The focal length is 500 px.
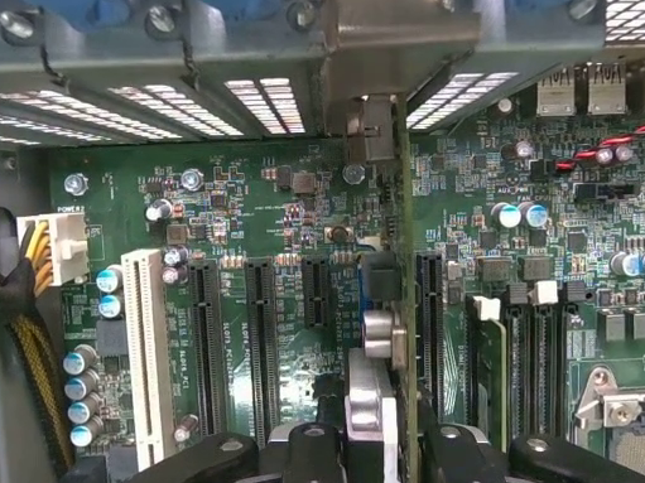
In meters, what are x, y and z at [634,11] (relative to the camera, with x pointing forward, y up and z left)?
(0.116, 0.056, -0.077)

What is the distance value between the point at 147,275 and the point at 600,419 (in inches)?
7.02

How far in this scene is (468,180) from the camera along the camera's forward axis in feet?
0.597

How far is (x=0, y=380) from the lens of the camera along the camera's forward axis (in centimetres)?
16.5

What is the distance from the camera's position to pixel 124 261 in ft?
0.562

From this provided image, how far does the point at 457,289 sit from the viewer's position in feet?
0.608

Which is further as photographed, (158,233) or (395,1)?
(158,233)

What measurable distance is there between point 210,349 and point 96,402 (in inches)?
1.89

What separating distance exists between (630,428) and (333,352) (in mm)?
120

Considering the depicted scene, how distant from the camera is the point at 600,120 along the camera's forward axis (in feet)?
0.581

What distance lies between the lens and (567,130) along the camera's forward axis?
0.179 m

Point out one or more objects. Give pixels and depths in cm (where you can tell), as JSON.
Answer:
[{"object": "motherboard", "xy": [270, 192], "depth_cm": 18.3}, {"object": "gpu", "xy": [403, 212]}]

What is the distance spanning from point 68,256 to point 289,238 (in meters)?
0.074

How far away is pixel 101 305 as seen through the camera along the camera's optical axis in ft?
0.591

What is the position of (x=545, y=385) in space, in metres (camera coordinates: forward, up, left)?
(0.188, -0.055, -0.086)

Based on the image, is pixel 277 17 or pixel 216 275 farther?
pixel 216 275

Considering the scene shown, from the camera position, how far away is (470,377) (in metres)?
0.186
